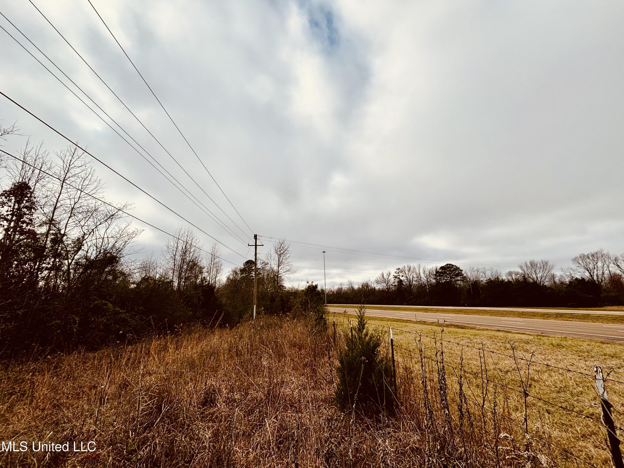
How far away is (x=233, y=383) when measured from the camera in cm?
520

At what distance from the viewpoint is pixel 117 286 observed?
1127 cm

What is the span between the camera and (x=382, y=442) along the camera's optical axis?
3.18m

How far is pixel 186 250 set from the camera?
2141 cm

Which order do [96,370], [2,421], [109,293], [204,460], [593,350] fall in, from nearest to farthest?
[204,460], [2,421], [96,370], [593,350], [109,293]

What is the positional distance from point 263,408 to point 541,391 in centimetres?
653

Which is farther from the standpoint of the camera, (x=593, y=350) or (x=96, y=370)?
(x=593, y=350)

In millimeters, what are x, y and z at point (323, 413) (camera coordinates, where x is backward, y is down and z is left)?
(-4219, 3261, -209)

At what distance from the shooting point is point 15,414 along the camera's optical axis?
3994 mm

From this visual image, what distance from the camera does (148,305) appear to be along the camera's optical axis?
12820 mm

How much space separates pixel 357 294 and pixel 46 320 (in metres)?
46.9

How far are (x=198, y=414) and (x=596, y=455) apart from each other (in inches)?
246

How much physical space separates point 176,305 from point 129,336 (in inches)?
250

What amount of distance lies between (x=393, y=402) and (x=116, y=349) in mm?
9685

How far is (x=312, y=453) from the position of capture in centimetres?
301

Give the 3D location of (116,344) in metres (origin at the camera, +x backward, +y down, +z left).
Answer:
(-9.78, 4.67, 8.22)

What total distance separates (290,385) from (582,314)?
2499cm

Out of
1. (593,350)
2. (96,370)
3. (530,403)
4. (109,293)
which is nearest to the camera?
(530,403)

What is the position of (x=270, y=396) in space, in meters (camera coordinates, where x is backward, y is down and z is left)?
(-4.68, 3.28, 0.84)

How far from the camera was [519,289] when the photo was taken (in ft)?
107

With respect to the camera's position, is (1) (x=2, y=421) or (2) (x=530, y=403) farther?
(2) (x=530, y=403)

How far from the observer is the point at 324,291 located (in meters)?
20.3

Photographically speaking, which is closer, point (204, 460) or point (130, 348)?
point (204, 460)
